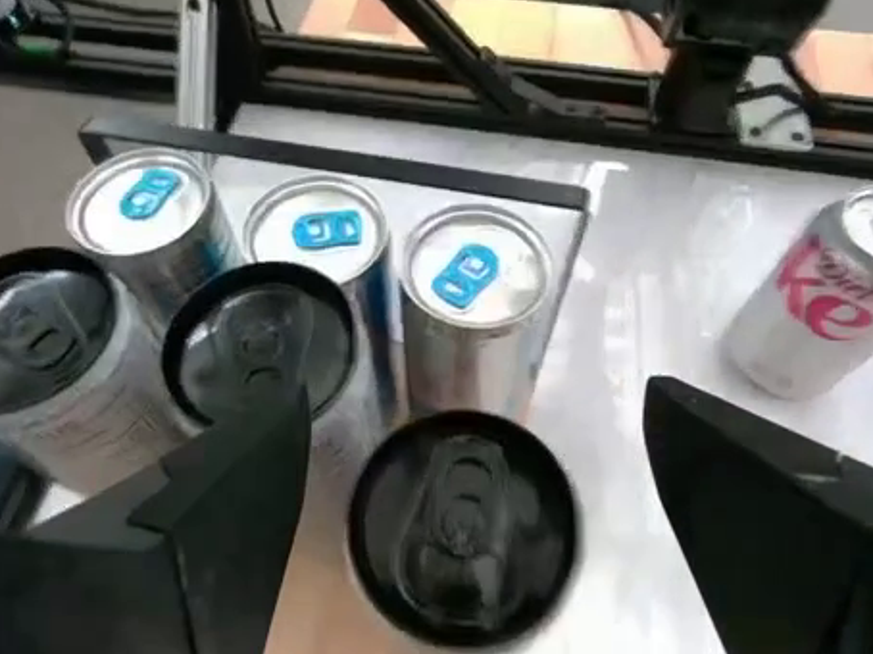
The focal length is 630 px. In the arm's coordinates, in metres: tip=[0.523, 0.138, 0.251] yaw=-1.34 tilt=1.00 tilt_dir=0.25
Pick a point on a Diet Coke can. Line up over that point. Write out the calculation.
Diet Coke can: at (843, 297)
Spot straight below the gripper: (452, 652)
Offset right in the picture ≈ 0.188 m
Offset up in the picture ≈ 0.132 m
Picture right, in the arm's axes = (cos(yaw), sin(yaw)) = (cos(-1.34), sin(-1.34)) = (0.229, -0.973)
Picture up, in the arm's axes = (-sin(yaw), cos(yaw)) = (0.973, 0.229)
Move = offset right × picture right + offset up × picture up = 0.188 × (0.229, -0.973) + 0.132 × (0.973, 0.229) = (0.171, -0.153) m
New position = tip + move = (0.523, 0.138) + (0.171, -0.153) = (0.694, -0.015) m
Distance to move = √(0.171² + (-0.153)²) = 0.229 m
Lined up already (within 0.02 m)? 0.229 ≥ 0.02, so no
